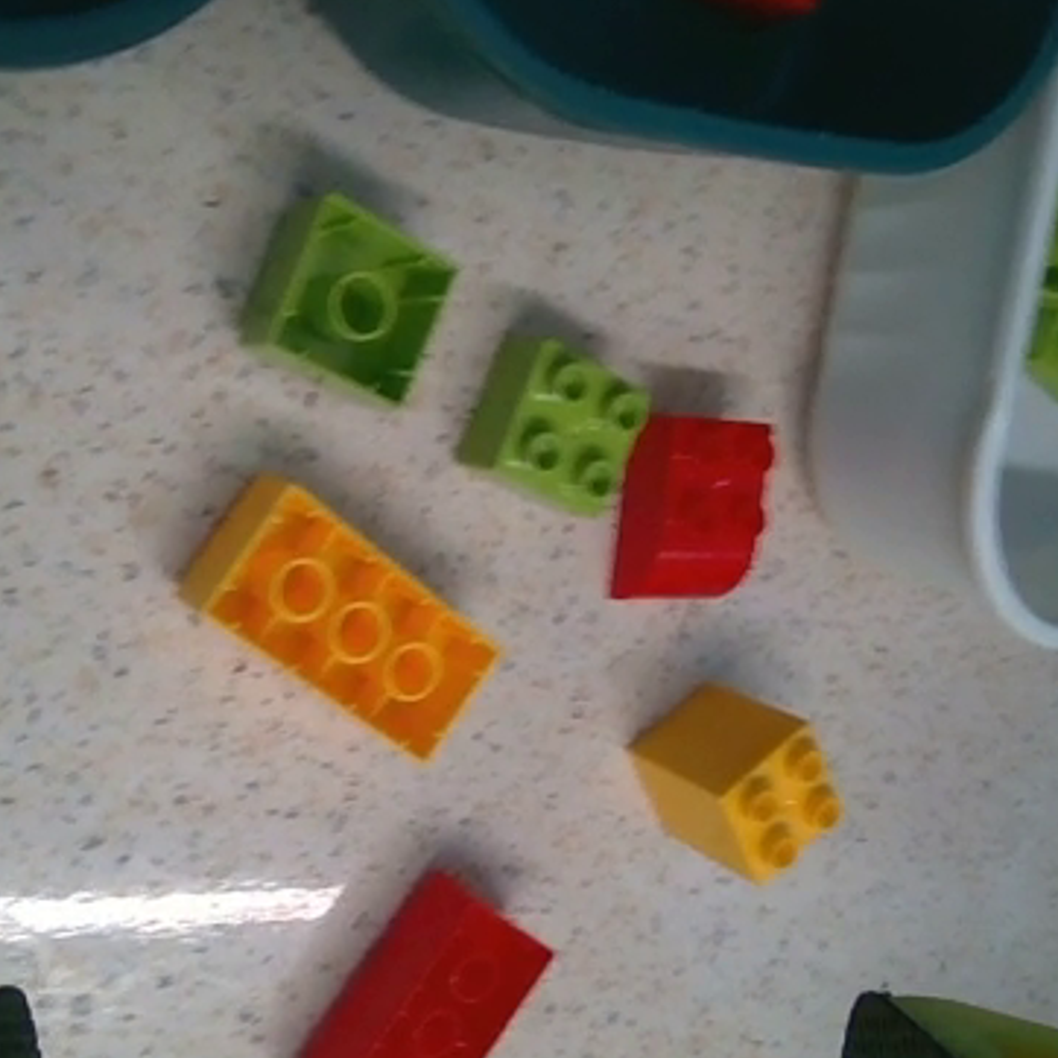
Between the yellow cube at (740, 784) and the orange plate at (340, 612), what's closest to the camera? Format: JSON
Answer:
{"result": "orange plate"}
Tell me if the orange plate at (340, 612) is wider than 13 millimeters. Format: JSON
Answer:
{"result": true}
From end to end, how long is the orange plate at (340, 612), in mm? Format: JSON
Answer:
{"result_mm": 66}
